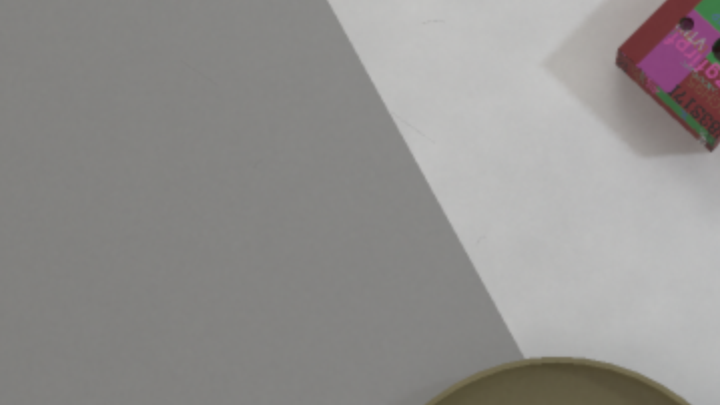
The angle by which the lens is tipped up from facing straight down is 13 degrees.
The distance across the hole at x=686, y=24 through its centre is 0.008 metres.
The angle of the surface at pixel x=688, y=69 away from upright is 90 degrees.
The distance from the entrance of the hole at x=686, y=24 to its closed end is 0.006 metres.
